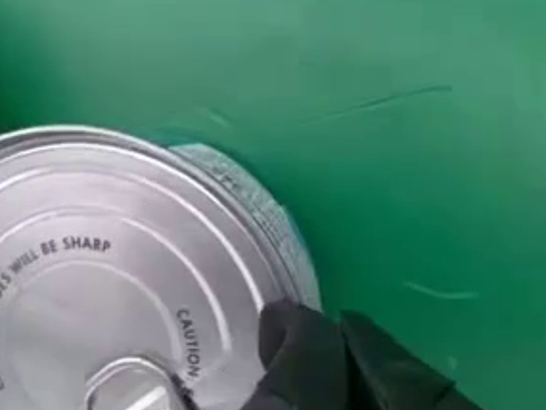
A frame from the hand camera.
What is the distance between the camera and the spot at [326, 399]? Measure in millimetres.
Close to 71 millimetres.
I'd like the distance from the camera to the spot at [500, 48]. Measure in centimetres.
Somewhere near 12 centimetres.
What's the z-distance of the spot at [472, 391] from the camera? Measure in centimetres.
About 13 centimetres.
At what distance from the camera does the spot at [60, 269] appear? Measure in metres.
Roughly 0.11 metres from the viewpoint.
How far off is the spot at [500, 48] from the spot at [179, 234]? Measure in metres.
It's about 0.07 metres.
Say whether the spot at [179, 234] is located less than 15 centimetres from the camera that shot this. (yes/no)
Yes.
